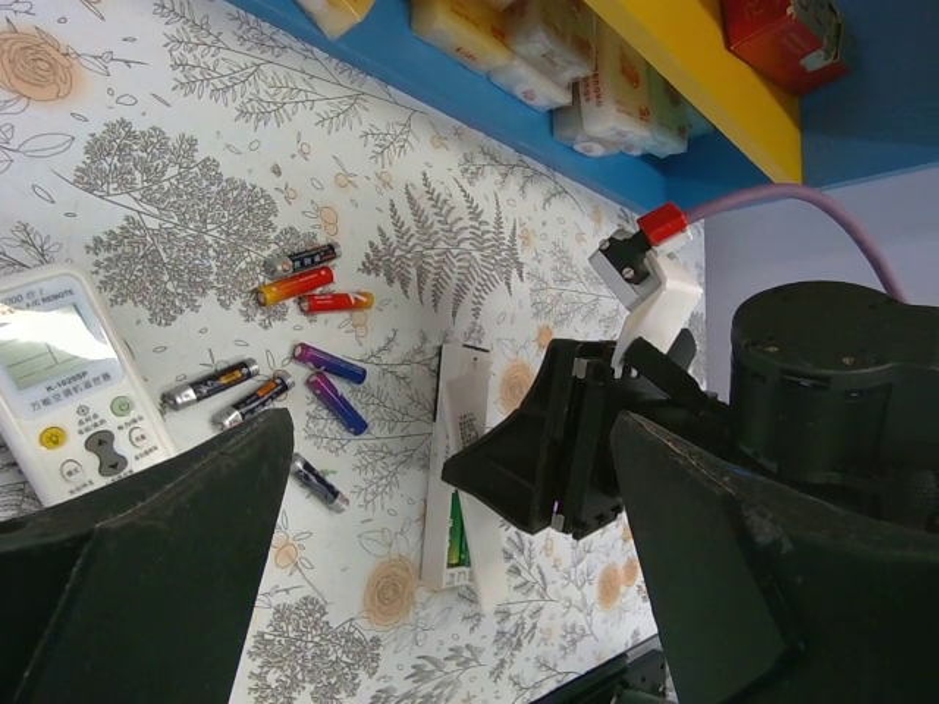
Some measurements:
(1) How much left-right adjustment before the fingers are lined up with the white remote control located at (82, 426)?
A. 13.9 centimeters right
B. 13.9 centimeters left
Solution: B. 13.9 centimeters left
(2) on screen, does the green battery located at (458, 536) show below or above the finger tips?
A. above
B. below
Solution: B. below
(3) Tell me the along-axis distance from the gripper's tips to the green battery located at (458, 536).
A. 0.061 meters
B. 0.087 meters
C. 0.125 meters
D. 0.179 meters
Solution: A. 0.061 meters
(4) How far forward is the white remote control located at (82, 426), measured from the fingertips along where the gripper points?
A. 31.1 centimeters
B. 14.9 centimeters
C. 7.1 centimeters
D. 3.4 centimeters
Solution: D. 3.4 centimeters
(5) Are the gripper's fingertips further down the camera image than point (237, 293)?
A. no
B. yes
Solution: B. yes
